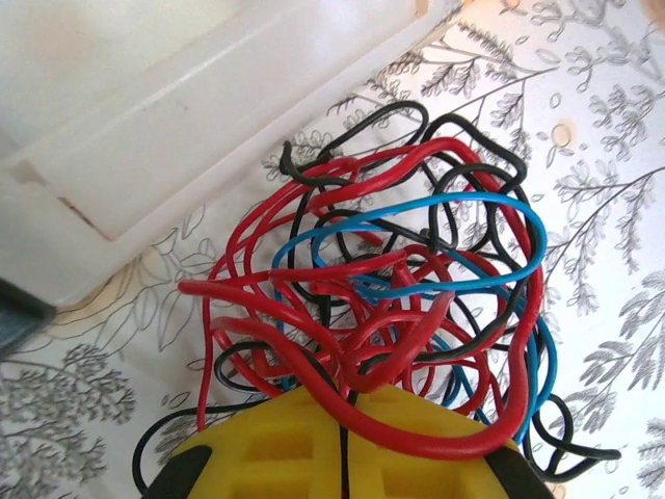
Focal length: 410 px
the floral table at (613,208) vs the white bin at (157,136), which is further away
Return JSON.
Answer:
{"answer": "floral table"}
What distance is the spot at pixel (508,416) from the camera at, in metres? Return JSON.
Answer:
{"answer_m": 0.063}
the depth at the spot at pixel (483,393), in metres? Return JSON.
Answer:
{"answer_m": 0.121}
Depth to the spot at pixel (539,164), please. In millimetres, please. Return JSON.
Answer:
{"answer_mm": 152}
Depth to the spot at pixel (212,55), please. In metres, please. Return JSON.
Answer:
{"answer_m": 0.072}
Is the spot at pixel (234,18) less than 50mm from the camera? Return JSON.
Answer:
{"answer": false}
